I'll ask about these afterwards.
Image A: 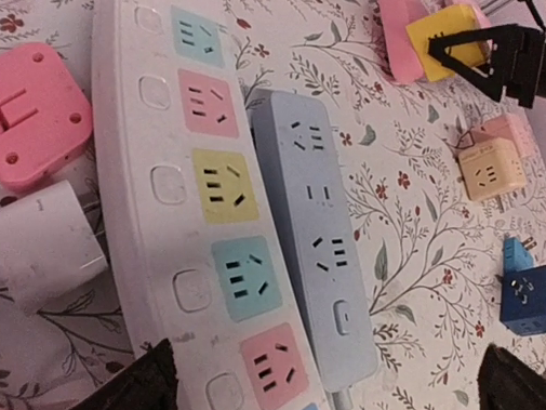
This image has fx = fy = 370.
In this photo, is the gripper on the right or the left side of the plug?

Right.

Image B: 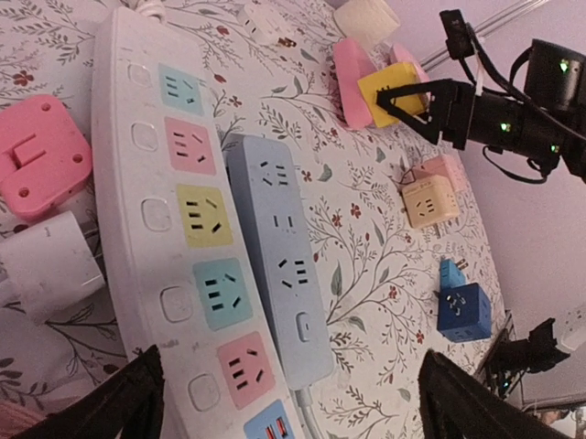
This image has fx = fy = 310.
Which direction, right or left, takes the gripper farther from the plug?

Right.

